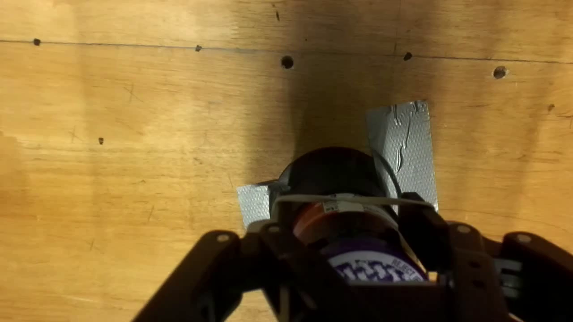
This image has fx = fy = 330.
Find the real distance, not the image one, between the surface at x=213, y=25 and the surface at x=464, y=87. about 200 millimetres
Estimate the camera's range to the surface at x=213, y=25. about 251 millimetres
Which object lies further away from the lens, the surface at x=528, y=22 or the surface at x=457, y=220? the surface at x=457, y=220
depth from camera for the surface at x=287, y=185 about 274 millimetres
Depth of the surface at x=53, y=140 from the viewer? about 284 millimetres
